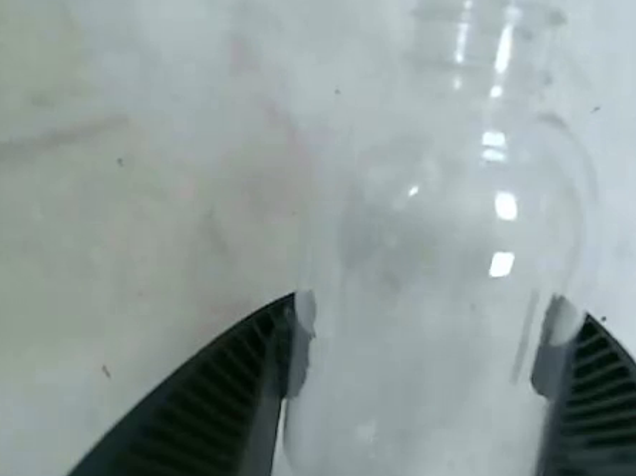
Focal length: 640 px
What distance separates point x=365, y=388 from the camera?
The depth of point x=365, y=388 is 133 mm.
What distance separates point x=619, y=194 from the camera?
The depth of point x=619, y=194 is 136 mm.
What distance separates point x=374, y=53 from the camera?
The depth of point x=374, y=53 is 130 mm.
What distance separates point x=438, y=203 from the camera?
The depth of point x=438, y=203 is 124 mm.
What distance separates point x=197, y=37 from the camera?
The depth of point x=197, y=37 is 130 mm.
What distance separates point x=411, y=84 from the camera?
The depth of point x=411, y=84 is 126 mm.
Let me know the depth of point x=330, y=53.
The z-distance from the camera to point x=330, y=53 is 130 mm.
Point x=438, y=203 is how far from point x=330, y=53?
The distance separating point x=330, y=53 and point x=438, y=203 is roughly 37 mm.
